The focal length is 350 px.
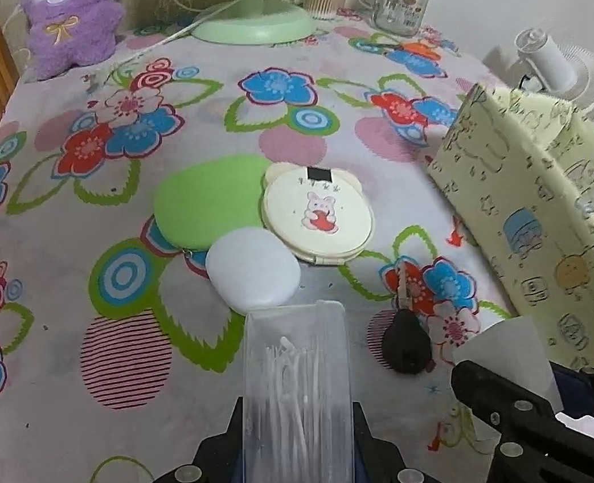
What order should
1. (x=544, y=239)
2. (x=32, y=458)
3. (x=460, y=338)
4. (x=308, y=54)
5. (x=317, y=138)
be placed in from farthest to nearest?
(x=308, y=54), (x=317, y=138), (x=460, y=338), (x=544, y=239), (x=32, y=458)

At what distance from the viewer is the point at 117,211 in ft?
0.747

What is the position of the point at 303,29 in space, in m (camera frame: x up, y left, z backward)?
(0.302, -0.010, -0.426)

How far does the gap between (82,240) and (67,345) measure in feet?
0.251

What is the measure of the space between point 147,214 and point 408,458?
0.225 m

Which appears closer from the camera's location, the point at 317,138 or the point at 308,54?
the point at 317,138

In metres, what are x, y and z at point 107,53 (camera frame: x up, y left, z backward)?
(0.270, 0.246, -0.373)

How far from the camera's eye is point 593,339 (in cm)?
14.4

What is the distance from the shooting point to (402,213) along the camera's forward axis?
9.87 inches

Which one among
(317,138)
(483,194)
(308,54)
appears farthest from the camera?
(308,54)

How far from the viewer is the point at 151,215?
8.95 inches

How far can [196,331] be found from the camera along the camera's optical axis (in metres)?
0.184

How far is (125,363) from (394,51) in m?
0.496

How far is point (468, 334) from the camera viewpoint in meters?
0.200

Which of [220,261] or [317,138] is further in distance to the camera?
[317,138]

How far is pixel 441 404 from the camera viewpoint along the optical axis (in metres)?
0.173

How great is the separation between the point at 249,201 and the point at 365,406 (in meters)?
0.146

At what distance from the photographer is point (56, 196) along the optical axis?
23.4 cm

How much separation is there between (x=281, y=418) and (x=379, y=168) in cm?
23.0

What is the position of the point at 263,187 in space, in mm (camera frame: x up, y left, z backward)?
(37, 23, -239)

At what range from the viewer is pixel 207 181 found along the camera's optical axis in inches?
9.44

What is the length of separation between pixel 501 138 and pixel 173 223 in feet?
0.714
